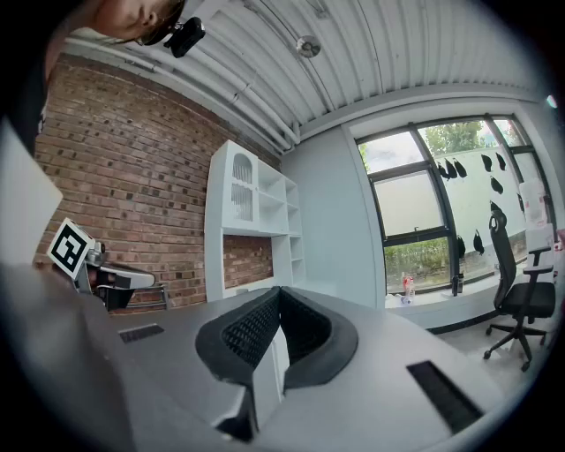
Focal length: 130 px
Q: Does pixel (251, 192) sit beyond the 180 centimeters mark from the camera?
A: no
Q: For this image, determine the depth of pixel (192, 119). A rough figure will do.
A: It's about 92 centimeters away.
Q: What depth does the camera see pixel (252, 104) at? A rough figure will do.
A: Its depth is about 123 centimeters.
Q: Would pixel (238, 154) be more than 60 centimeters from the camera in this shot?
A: yes
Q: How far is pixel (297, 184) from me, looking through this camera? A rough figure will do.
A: Approximately 184 centimeters.
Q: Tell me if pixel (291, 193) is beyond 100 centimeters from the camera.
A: yes
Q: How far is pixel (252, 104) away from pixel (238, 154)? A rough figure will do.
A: Around 89 centimeters.
